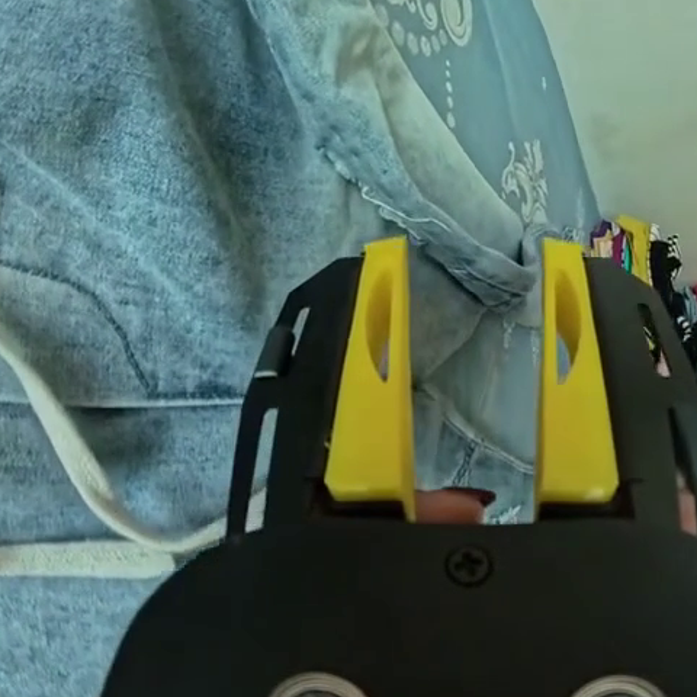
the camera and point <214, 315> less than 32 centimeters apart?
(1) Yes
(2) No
(1) Yes
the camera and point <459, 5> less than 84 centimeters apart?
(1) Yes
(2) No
(1) Yes
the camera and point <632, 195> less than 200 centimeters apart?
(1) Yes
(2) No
(1) Yes
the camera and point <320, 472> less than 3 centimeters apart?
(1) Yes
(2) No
(2) No
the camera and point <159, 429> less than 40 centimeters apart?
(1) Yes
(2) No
(1) Yes
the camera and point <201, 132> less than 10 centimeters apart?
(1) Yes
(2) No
(2) No
